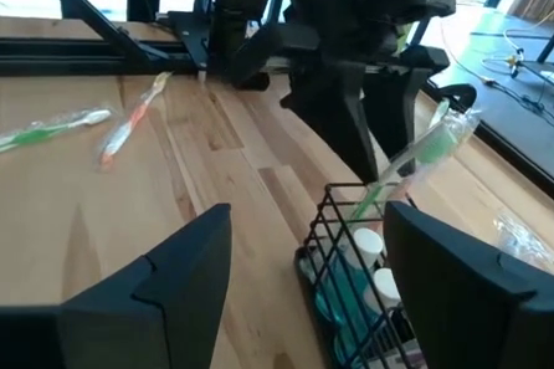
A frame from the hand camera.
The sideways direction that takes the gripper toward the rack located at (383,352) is right.
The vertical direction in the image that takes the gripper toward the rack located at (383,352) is down.
